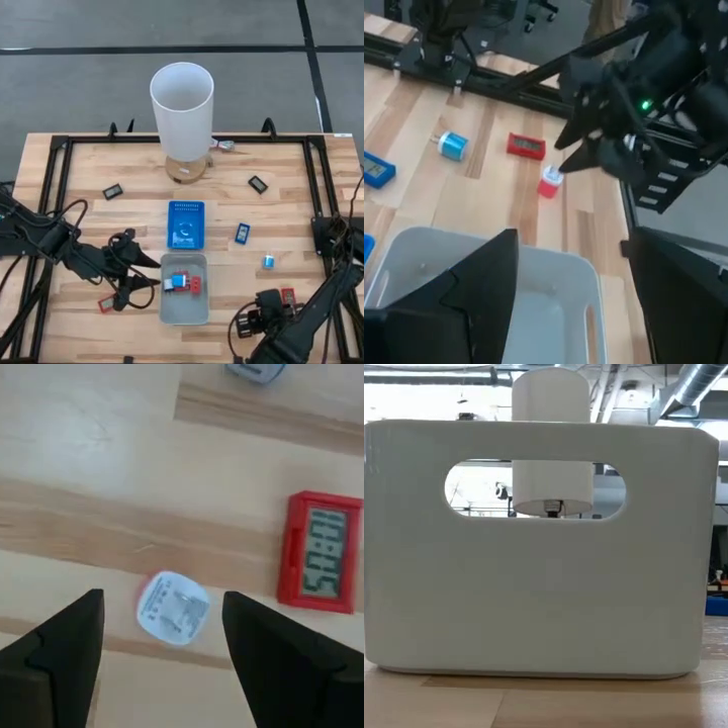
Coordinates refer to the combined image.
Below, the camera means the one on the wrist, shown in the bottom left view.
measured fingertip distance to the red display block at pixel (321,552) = 0.112 m
